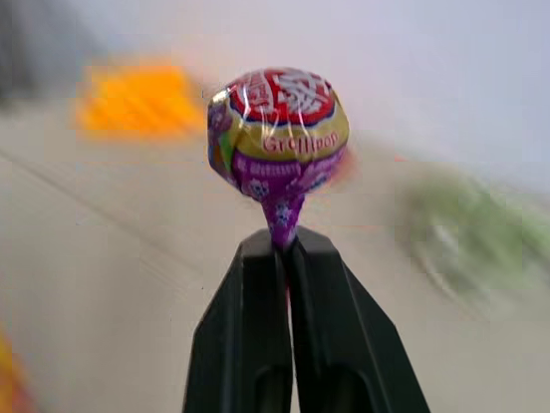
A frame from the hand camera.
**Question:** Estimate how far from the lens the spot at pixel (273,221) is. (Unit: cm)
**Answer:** Its depth is about 9 cm.

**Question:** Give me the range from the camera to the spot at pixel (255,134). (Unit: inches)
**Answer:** It's 3 in away.

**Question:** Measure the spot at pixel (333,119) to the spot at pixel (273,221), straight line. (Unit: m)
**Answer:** That's roughly 0.03 m.

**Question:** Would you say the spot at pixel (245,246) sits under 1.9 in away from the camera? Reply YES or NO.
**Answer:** NO.

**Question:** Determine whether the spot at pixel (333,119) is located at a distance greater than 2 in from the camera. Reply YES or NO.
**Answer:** YES.

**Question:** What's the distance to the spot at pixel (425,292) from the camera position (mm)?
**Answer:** Its depth is about 407 mm.

